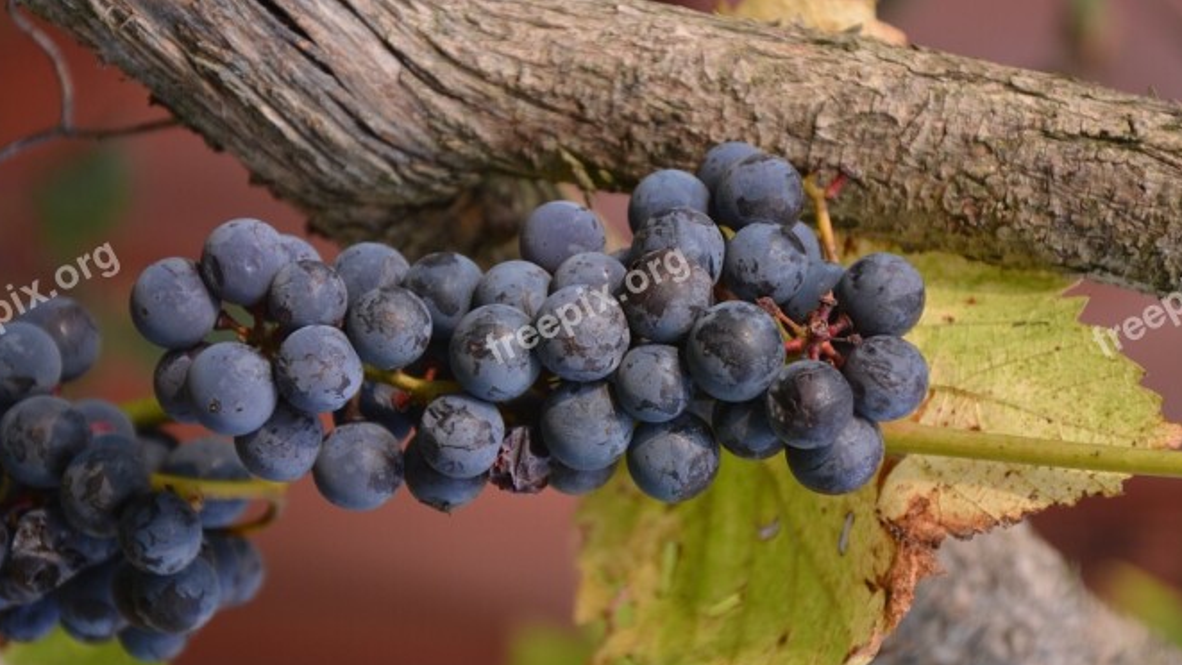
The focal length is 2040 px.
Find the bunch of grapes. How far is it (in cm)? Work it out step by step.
Position in the image: (546, 347)
Opposite edges: (160, 369), (916, 320)
Apparent size = √((916 - 160)² + (369 - 320)²) = 758 px
Physical size ≈ 11.9 cm
Distance = focal length × physical size / apparent size = 2040 × 11.9 / 758 = 32.0 cm
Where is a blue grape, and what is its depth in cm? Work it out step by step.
Position in the image: (735, 351)
Opposite edges: (723, 401), (746, 303)
Apparent size = √((746 - 723)² + (401 - 303)²) = 101 px
Physical size ≈ 1.5 cm
Distance = focal length × physical size / apparent size = 2040 × 1.5 / 101 = 30.3 cm
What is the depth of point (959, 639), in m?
0.436
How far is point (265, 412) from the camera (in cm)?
31.8
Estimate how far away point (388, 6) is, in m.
0.357
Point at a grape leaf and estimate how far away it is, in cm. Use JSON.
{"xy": [846, 555], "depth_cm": 35.6}
